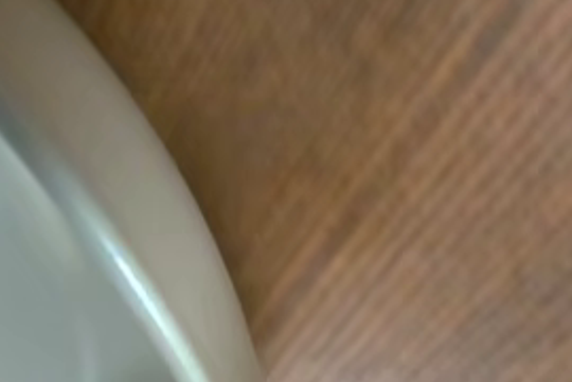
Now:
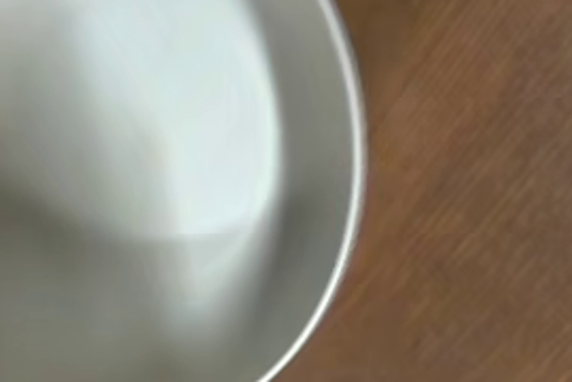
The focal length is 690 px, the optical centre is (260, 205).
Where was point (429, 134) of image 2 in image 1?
[414, 318]
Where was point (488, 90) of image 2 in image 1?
[548, 237]
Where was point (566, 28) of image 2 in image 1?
out of view
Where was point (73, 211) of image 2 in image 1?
out of view
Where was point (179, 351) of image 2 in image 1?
out of view
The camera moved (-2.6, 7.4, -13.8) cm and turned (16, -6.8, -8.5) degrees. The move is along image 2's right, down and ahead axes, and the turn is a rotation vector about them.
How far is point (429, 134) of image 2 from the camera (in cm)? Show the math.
Match in image 1: (414, 318)
Lens distortion: small
Without the rotation = (414, 318) rotated by (-16, 6.8, 8.5) degrees = (486, 571)
Parallax in y = 571 - 134 = 437 px
Pixels from centre = 571 - 205 = 366 px
Depth = (focal length * move down - pixels from centre * move ahead) / parallax = (690 * 7.4 - 366 * (-13.8)) / 437 = (5106 - (-5050.8)) / 437 = 10156.8 / 437 = 23.2 cm
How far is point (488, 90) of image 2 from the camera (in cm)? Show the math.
Match in image 1: (548, 237)
Lens distortion: small
Without the rotation = (548, 237) rotated by (-16, 6.8, 8.5) degrees = (649, 502)
Parallax in y = 502 - 90 = 412 px
Pixels from centre = 502 - 205 = 297 px
Depth = (focal length * move down - pixels from centre * move ahead) / parallax = (690 * 7.4 - 297 * (-13.8)) / 412 = (5106 - (-4098.6)) / 412 = 9204.6 / 412 = 22.3 cm
